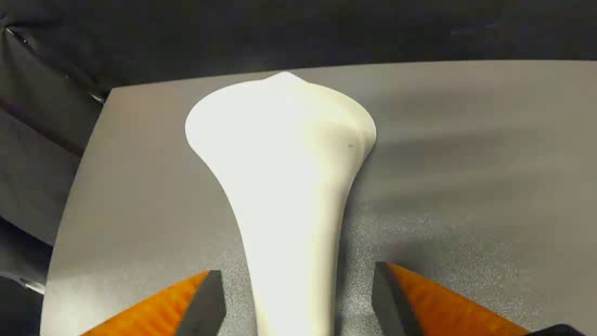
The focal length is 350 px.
**Could you estimate how far the spot at pixel [37, 156] is from the camera? A rough figure will do.**
10 in

**Please report the distance between the lens and the spot at pixel [129, 2]. A rough figure will do.**
30 in

**Which lies at a shorter distance from the camera: the spot at pixel [324, 50] or the spot at pixel [506, 218]?**
the spot at pixel [506, 218]

**The spot at pixel [26, 0] from the spot at pixel [506, 218], distance? A rough figure will do.**
50 in

**Pick the nearer of the spot at pixel [26, 0] and the spot at pixel [235, 287].**
the spot at pixel [235, 287]

**From where this photo was taken, how far away is the spot at pixel [91, 296]? A rough figure will do.**
9 in

